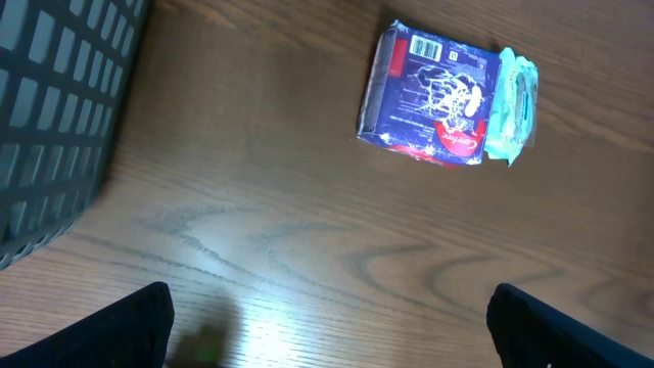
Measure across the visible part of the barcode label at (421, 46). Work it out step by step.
Physical span ≈ 3.1 cm
Edges: (411, 43), (440, 53)
Span in pixels = √((440 - 411)² + (53 - 43)²) = 31 px
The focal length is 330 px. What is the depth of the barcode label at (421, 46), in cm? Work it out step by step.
Depth = focal length × physical span / span in pixels = 330 × 3.1 / 31 = 33.0 cm
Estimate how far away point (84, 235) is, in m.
0.336
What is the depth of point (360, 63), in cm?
37.6
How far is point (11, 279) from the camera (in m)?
0.327
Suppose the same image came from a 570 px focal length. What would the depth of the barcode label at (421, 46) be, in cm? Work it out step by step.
Depth = focal length × physical span / span in pixels = 570 × 3.1 / 31 = 57.0 cm
